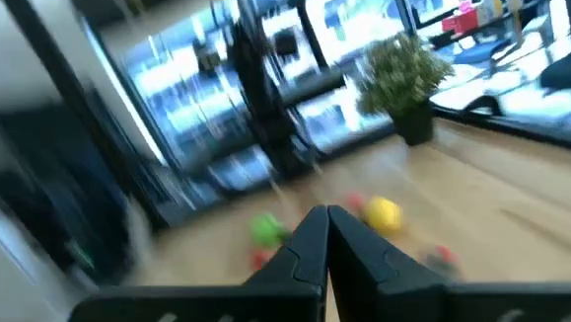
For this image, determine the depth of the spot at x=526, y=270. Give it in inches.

11.3 in

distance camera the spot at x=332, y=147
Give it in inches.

31.1 in

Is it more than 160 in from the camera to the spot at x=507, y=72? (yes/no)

no

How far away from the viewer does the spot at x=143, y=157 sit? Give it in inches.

30.4 in

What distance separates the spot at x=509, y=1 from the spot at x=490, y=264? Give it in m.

2.948 m

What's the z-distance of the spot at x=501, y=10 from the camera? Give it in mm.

2448 mm

